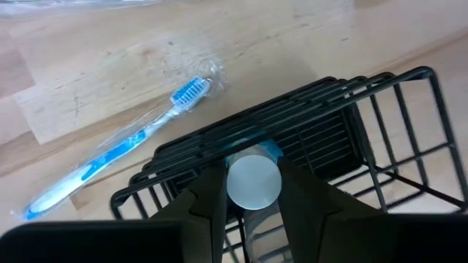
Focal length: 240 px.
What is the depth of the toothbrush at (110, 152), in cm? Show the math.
Real span ≈ 18.6 cm
Endpoints: (24, 215), (208, 81)
Apparent span = sqrt((208 - 24)^2 + (215 - 81)^2) = 228 px
Depth = focal length * real span / apparent span = 240 * 18.6 / 228 = 19.6 cm
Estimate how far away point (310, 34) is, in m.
0.195
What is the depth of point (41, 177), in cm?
19.6
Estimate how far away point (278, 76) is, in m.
0.196
